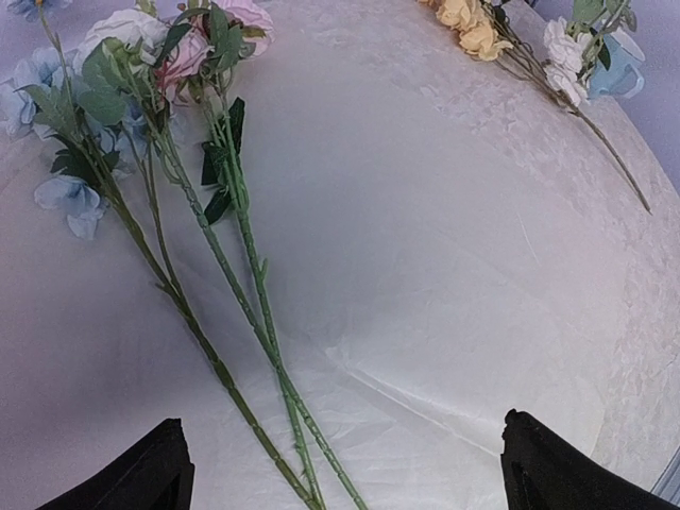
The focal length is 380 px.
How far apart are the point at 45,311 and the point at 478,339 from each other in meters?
0.326

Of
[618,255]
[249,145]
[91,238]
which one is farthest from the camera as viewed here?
[618,255]

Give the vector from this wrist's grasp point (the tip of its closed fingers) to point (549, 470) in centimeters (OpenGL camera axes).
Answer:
(4.7, 0.1, 2.7)

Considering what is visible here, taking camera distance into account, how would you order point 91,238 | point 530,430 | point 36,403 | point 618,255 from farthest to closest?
1. point 618,255
2. point 91,238
3. point 36,403
4. point 530,430

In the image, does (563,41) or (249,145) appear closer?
(249,145)

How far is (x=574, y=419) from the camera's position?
0.259 m

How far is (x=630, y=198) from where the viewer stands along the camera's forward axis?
1.258ft

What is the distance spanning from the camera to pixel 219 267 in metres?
0.252

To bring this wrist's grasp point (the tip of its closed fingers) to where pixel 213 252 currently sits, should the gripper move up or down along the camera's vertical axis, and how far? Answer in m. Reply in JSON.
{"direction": "up", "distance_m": 0.053}

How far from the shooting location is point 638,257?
0.347 meters

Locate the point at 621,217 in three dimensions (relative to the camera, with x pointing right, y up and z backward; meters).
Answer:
(0.337, 0.046, -0.363)

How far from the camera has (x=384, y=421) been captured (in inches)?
9.23

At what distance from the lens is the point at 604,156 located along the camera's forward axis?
1.309 feet

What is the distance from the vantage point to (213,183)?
0.272 m

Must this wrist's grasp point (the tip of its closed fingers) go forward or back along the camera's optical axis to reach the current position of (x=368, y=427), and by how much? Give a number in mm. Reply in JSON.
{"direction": "forward", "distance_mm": 137}

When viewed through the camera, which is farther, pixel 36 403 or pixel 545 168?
pixel 545 168

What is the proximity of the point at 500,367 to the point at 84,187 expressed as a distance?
0.339 metres

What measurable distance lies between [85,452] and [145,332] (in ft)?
0.319

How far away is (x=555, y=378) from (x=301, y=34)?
422 mm

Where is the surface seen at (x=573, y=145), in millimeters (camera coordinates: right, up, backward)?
(286, 137, -389)

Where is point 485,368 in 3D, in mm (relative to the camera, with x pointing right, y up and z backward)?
(109, -85, -262)

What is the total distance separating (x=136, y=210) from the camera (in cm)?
25.4

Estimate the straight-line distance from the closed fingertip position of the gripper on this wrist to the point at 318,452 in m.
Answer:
0.147

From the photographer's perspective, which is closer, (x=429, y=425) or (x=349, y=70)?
(x=429, y=425)

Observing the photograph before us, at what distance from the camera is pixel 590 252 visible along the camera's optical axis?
32.9cm

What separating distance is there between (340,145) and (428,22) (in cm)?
26.5

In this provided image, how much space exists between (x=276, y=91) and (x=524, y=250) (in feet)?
0.876
